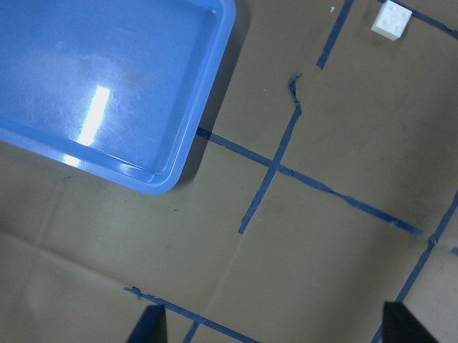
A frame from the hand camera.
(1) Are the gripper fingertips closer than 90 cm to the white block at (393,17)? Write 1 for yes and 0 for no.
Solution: 1
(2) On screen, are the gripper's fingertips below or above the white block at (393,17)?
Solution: below
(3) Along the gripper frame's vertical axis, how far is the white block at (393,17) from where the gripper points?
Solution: up 22.3 cm
